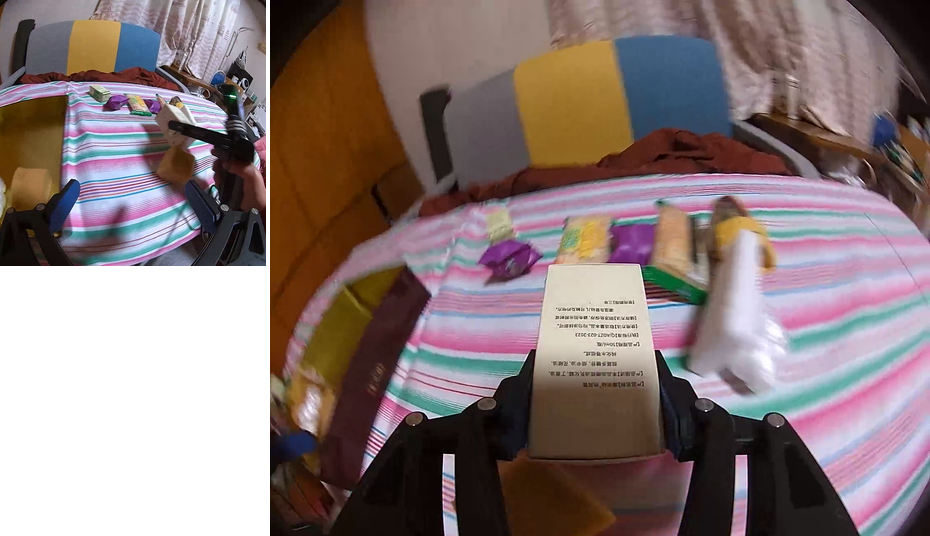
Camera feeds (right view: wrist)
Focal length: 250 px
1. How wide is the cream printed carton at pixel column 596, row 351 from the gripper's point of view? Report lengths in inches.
1.9 in
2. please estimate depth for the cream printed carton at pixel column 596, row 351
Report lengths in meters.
0.102 m
